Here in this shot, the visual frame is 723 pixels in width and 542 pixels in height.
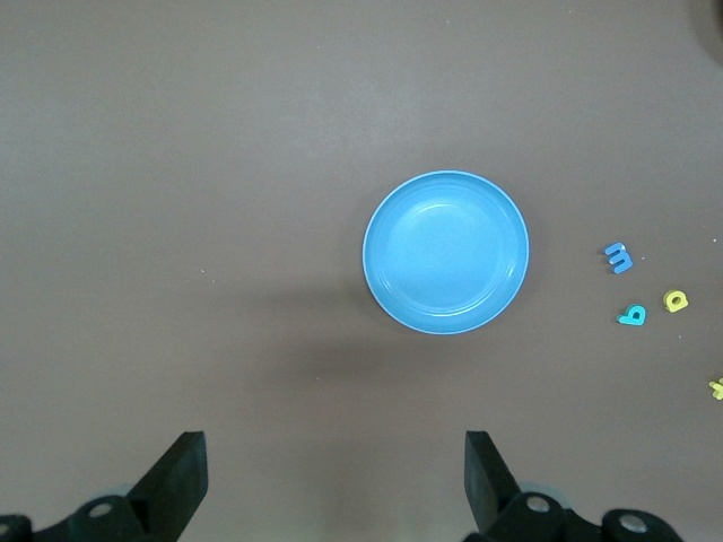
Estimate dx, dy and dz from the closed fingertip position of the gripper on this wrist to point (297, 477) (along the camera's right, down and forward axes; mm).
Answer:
(-83, 216, 437)

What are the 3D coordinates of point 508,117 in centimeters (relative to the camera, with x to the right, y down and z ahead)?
(16.9, -18.6, 51.2)

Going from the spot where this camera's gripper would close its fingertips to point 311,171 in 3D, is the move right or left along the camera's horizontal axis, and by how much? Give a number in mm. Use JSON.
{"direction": "left", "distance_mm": 54}

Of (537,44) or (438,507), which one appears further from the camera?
(438,507)

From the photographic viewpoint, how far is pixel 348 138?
0.52m

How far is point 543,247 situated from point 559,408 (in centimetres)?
21.8

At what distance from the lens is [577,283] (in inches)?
21.62

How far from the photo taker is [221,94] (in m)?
0.51

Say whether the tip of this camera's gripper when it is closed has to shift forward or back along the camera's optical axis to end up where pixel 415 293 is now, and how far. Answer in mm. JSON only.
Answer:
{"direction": "forward", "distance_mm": 378}

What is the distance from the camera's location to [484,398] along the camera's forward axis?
1.894ft

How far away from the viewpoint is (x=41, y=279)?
551 mm

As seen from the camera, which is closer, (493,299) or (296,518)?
(493,299)

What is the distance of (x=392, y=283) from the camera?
53.7 cm

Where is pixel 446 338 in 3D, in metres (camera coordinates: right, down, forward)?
(0.105, 0.080, 0.563)

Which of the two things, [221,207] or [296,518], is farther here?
[296,518]

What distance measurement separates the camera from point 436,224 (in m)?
0.53

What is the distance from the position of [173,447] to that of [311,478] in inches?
20.16

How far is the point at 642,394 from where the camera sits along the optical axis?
0.58 metres

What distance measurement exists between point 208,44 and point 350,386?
0.45 meters

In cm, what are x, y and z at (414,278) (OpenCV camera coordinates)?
(6.0, 0.3, 53.9)

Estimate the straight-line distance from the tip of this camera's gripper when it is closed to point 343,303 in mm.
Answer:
392

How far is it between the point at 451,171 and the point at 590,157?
6.87 inches

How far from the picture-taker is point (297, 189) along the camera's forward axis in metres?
0.53

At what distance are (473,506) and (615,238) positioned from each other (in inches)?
19.70

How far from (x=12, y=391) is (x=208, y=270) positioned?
318 mm
